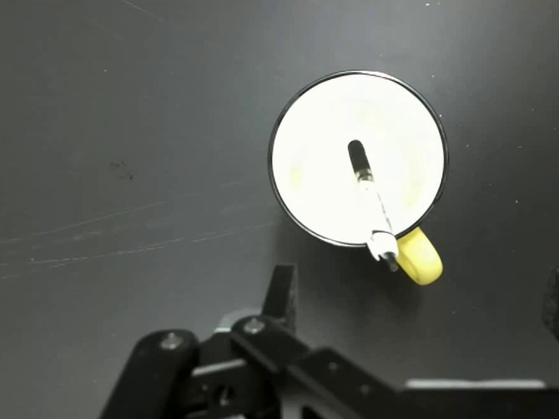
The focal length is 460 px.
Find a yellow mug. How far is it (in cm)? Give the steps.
Position in the image: (361, 106)
Endpoints: (337, 245), (409, 86)
Apparent size = sqrt((409 - 337)^2 + (245 - 86)^2) = 175 px
Real size: about 9.3 cm
Depth = focal length * real size / apparent size = 460 * 9.3 / 175 = 24.4 cm
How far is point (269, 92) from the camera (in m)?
0.335
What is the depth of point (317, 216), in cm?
24.0
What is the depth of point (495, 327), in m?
0.320
